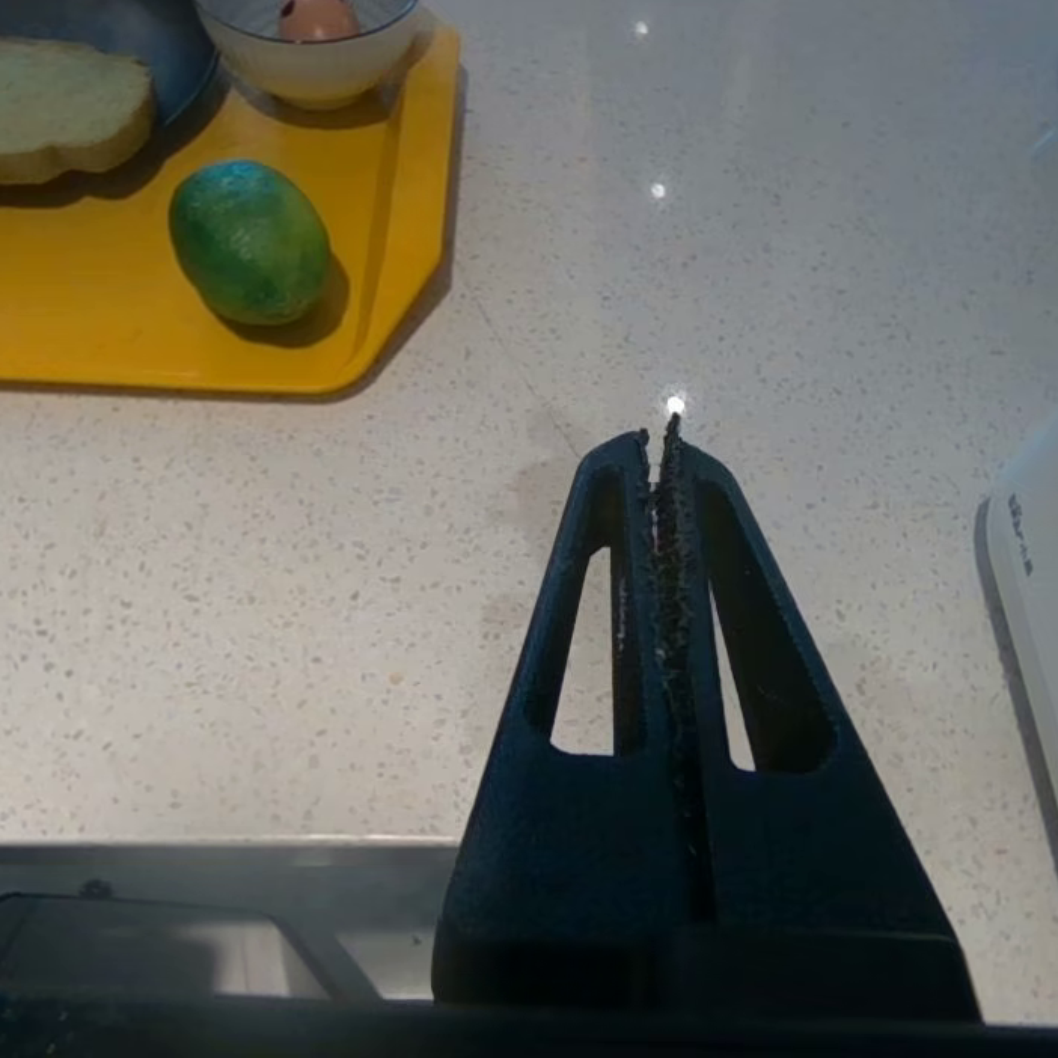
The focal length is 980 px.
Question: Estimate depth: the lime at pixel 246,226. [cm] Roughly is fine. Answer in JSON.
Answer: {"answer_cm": 39}

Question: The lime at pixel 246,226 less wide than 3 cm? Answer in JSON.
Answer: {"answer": false}

